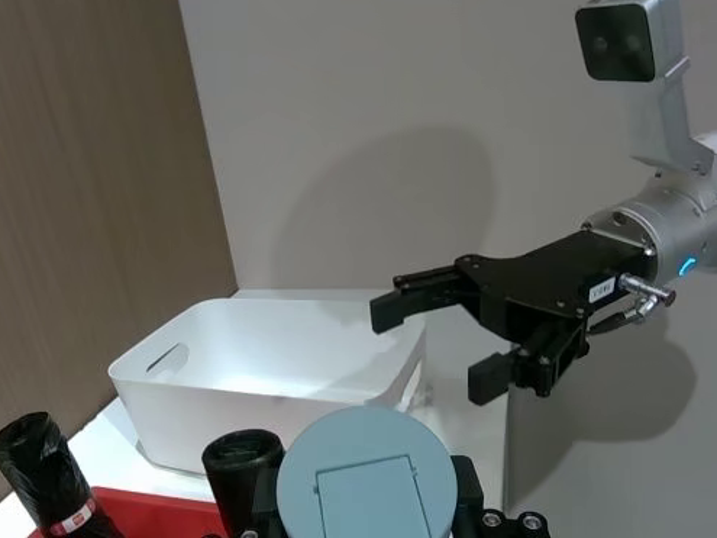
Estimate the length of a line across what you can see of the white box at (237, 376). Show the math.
True size ≈ 32.2 cm
Edge pixels: (128, 408), (423, 323)
Apparent size = √((423 − 128)² + (408 − 323)²) = 307 px
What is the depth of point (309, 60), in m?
0.86
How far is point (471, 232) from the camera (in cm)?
90.5
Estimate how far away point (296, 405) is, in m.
0.49
